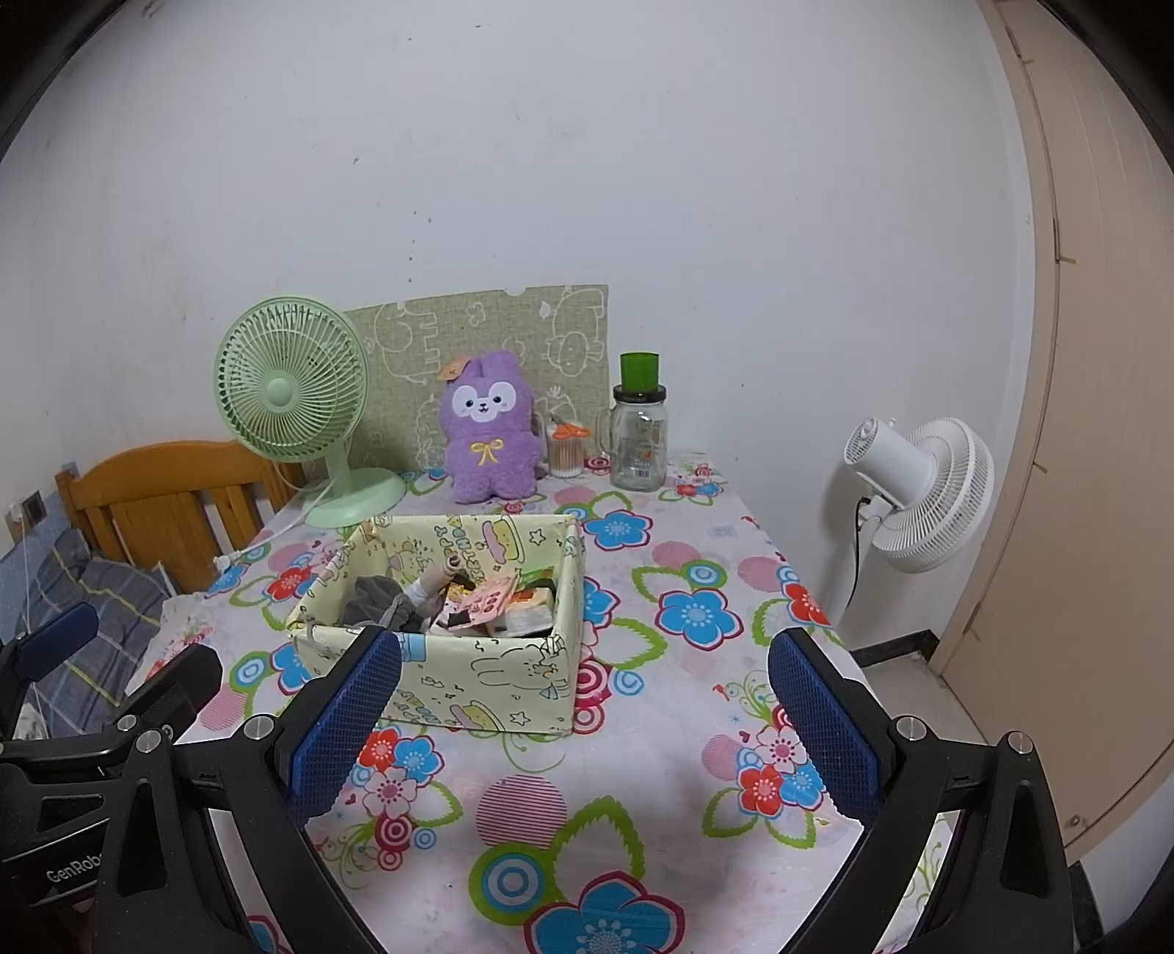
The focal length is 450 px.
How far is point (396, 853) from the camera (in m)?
0.201
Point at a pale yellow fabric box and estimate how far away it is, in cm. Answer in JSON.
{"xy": [511, 684], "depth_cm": 25.8}
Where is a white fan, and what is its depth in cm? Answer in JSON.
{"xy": [931, 478], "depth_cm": 58.3}
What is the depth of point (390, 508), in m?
0.615
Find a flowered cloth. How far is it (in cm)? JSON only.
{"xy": [682, 823], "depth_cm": 22.4}
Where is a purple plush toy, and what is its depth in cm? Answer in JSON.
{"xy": [491, 455], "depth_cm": 59.5}
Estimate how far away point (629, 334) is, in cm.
66.4
